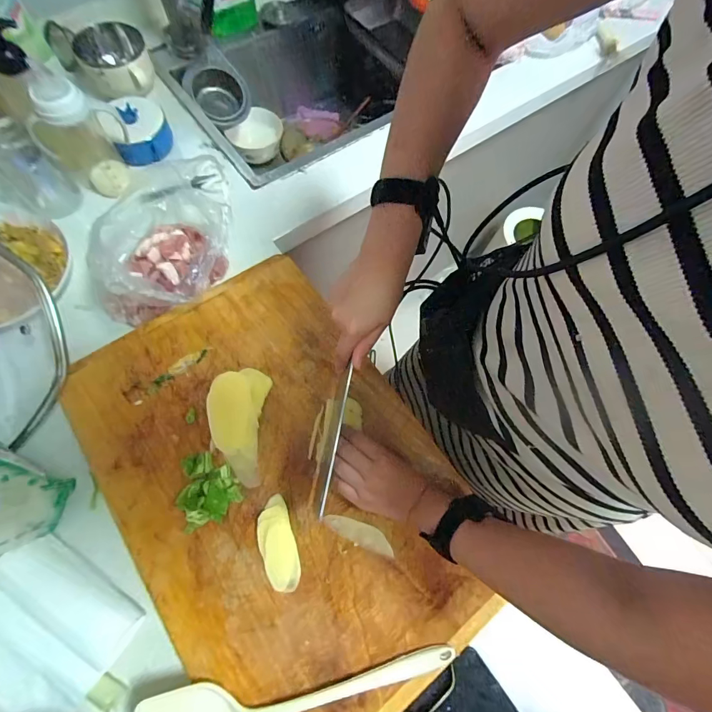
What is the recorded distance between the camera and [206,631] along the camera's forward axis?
0.40m

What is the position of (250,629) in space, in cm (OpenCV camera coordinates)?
(-11.6, 30.2, 40.3)

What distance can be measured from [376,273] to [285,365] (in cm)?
21.0

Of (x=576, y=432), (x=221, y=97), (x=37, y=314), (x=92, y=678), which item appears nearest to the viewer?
(x=576, y=432)

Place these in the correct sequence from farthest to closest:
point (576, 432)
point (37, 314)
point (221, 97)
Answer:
point (221, 97), point (37, 314), point (576, 432)

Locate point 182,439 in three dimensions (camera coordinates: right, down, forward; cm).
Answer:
(-22.0, 10.6, 46.3)

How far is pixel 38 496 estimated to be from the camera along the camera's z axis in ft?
1.34

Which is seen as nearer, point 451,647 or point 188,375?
point 451,647

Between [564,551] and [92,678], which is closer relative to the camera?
[564,551]

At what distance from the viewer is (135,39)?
2.097 feet

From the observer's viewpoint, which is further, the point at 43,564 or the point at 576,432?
the point at 43,564

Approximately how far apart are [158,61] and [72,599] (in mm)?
924

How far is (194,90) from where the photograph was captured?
74.6cm

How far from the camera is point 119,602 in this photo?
16.16 inches

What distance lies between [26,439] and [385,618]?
497 millimetres

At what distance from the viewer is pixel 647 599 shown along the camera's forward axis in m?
0.22

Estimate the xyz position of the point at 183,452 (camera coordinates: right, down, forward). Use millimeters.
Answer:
(-217, 121, 458)

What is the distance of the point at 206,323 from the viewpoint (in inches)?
20.76

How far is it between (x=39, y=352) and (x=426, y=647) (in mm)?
619

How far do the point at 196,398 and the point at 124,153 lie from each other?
433 millimetres

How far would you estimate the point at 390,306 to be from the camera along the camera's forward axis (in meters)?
0.37

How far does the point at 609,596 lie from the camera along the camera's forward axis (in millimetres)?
234

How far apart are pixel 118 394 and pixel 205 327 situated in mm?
140
